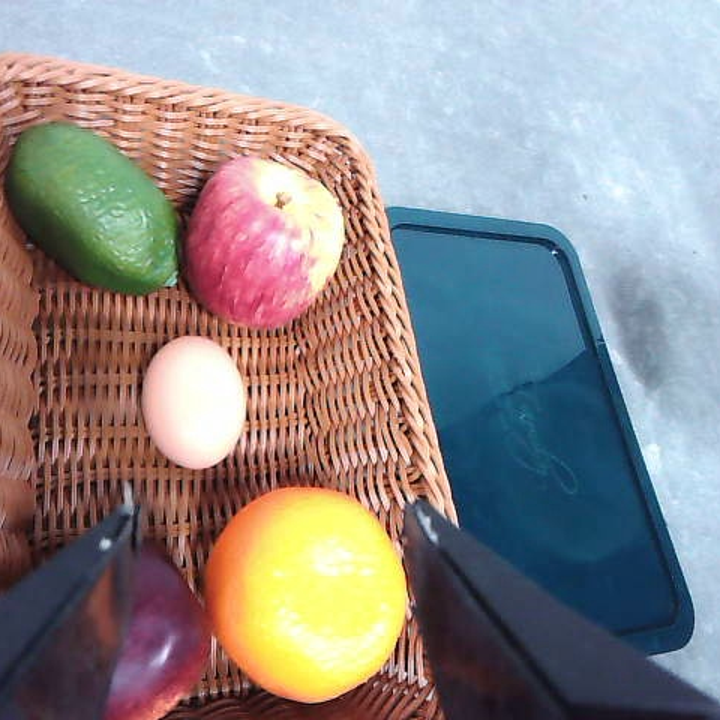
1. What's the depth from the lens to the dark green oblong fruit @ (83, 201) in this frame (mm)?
279 mm
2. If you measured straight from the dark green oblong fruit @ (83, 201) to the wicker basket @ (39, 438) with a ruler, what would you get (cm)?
10.0 cm
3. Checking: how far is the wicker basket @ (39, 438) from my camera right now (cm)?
28.7 cm
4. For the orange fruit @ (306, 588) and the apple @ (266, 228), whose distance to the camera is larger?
The apple
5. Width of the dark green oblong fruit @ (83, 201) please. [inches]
2.1 in
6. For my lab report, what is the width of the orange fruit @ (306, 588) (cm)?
7.4 cm
